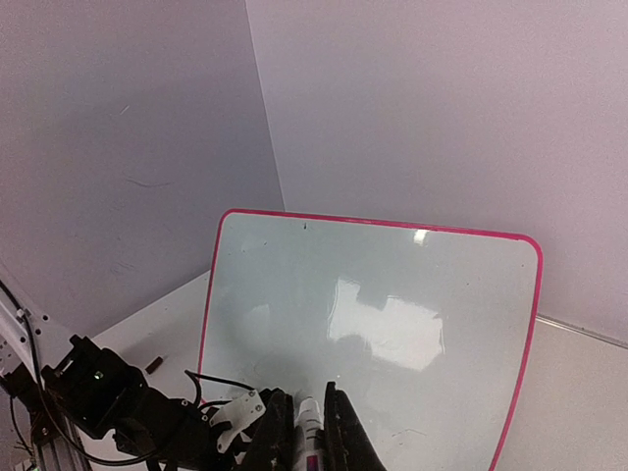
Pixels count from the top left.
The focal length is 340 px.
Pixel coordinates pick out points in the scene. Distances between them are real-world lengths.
The straight-line distance between point x=183, y=264 and point x=201, y=278 is 60 millimetres.
From the viewpoint of this photo, point x=431, y=321 is 314 millimetres away.
From the viewpoint of this photo, point x=291, y=188 is 961 millimetres away.
From where the picture was taken, point x=583, y=75 is about 335 millimetres away.
Between point x=394, y=111 and point x=437, y=272, the lens is nearest to point x=437, y=272.
As far as I can tell, point x=201, y=278 is 837 millimetres from the camera.
